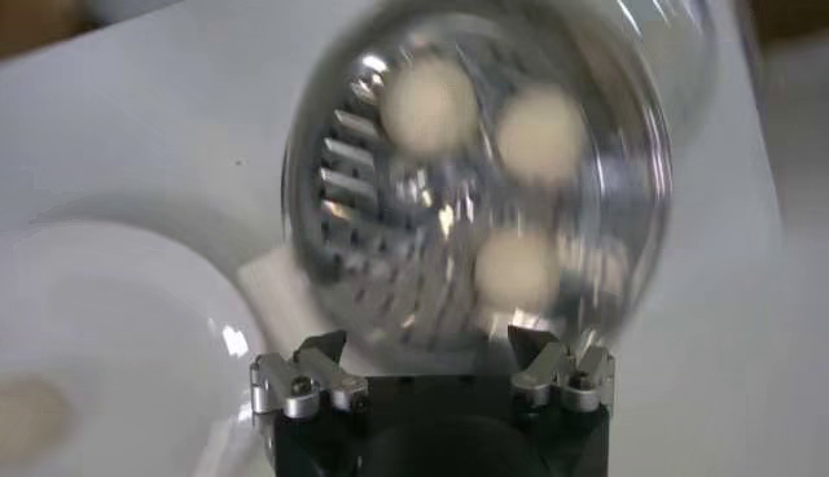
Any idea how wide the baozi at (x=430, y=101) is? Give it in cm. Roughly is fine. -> I'd put it at 7 centimetres.
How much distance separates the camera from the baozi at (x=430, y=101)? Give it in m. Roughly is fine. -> I'd say 0.31 metres.
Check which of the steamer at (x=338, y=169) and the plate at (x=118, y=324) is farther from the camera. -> The more distant is the plate.
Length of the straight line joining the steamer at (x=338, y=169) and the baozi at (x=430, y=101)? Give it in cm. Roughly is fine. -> Looks like 9 centimetres.
